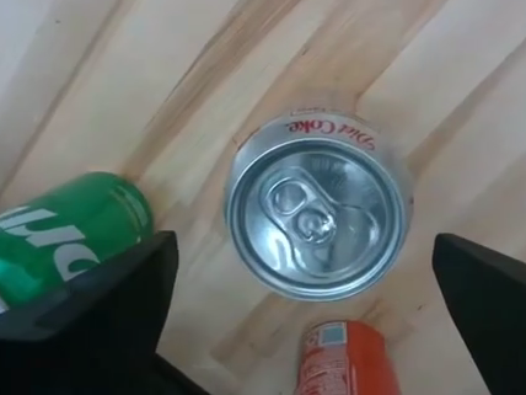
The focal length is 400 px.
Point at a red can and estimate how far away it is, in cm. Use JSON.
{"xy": [344, 361], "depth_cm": 23.2}
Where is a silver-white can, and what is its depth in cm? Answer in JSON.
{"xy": [320, 201], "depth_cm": 12.0}
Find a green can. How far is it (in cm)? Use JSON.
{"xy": [36, 245], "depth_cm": 17.1}
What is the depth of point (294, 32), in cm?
22.0
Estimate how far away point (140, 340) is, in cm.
8.3
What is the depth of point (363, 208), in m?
0.120
